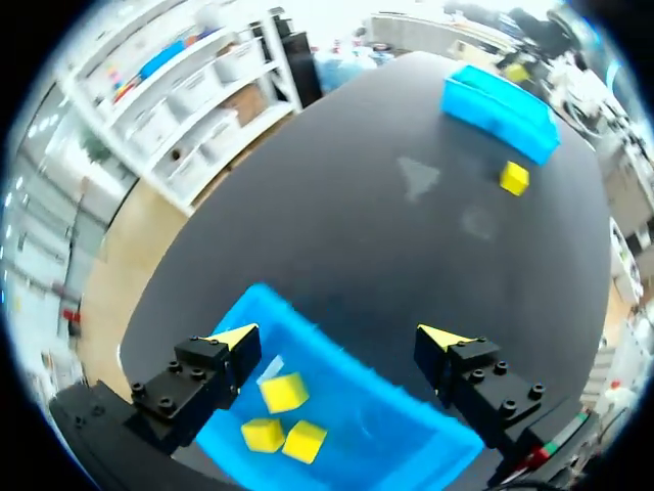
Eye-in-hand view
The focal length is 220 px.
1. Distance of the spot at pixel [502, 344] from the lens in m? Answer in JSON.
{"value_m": 0.162}
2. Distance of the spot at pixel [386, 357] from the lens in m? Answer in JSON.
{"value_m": 0.182}
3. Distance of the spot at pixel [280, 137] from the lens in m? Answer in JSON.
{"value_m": 0.322}
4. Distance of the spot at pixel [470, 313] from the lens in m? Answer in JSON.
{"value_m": 0.183}
